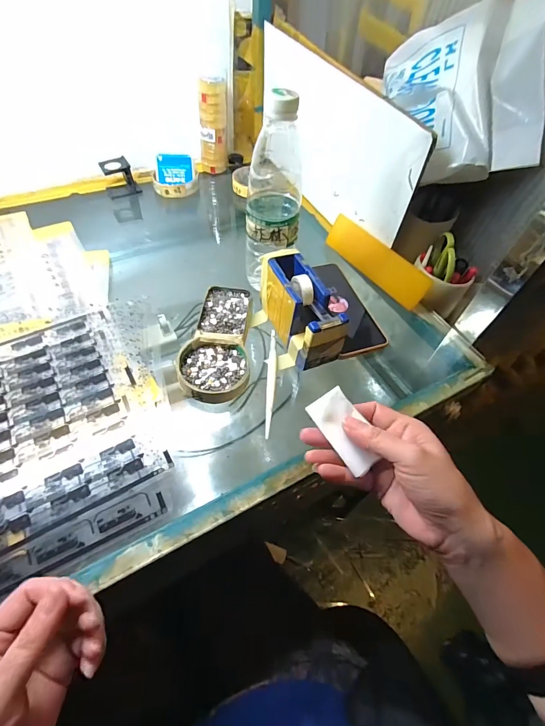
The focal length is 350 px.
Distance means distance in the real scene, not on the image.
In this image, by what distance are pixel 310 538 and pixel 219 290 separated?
0.870 metres

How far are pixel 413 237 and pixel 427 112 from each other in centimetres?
15.8

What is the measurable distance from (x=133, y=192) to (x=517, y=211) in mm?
604

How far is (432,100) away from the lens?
43.4 centimetres

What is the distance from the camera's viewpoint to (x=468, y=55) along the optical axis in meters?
0.405

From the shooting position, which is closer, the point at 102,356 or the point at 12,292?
the point at 102,356

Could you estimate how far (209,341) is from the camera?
41.5 cm

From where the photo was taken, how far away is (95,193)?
0.633 meters

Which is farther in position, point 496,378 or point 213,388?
point 496,378

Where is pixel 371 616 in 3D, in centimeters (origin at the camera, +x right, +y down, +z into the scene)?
(15.2, 38.9, 53.4)

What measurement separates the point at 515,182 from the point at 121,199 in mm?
632

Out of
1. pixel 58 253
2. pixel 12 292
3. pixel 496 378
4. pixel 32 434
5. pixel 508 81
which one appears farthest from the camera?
pixel 496 378

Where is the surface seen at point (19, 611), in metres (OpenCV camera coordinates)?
(-0.163, 0.161, 0.226)

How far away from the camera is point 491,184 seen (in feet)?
1.534

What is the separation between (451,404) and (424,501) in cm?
20.9

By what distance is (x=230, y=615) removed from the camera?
491 mm

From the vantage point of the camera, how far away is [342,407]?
0.291 metres

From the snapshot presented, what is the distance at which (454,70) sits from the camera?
41.9 cm

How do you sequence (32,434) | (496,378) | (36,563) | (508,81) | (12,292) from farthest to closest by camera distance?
(496,378) > (12,292) > (508,81) > (32,434) > (36,563)

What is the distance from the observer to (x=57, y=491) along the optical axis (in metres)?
0.315

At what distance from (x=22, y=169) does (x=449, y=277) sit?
90.9cm

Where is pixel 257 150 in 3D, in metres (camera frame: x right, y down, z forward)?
(-0.016, -0.229, 0.376)

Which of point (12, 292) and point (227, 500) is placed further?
point (12, 292)
